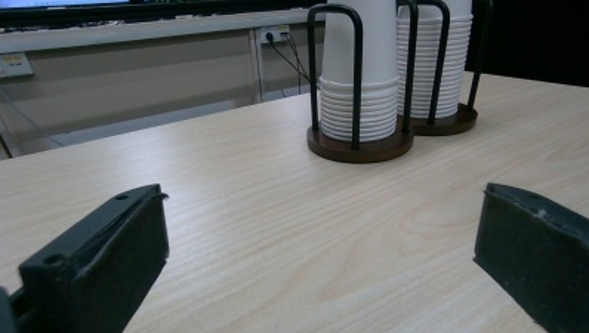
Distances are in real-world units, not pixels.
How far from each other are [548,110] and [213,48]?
1434 millimetres

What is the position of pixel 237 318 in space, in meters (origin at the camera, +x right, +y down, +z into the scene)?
(-0.027, 0.074, 0.154)

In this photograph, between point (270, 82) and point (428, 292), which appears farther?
point (270, 82)

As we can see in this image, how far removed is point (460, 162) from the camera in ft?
0.93

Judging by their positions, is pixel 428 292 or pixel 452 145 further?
pixel 452 145

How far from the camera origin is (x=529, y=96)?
434 mm

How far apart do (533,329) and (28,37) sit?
1.62m

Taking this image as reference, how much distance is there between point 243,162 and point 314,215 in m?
0.11

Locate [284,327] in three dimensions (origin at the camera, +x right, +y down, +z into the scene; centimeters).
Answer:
(-0.4, 7.5, 14.8)

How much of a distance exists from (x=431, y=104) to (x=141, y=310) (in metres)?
0.30

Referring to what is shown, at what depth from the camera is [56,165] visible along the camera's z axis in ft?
1.07

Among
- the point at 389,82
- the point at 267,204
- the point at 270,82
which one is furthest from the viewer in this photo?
the point at 270,82

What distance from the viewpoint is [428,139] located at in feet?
1.08

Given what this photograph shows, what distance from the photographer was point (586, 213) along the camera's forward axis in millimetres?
209

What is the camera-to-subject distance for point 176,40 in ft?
4.78

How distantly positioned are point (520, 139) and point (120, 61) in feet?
4.96

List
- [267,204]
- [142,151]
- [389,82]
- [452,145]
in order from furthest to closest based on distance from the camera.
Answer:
[142,151], [452,145], [389,82], [267,204]

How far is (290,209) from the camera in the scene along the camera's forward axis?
0.767 ft

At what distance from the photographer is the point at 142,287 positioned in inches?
2.89

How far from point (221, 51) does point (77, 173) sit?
1387 mm

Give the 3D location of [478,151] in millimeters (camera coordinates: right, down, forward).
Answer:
(173, -14, 299)

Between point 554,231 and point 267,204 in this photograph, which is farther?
point 267,204

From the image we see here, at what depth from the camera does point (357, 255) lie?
18.8 cm
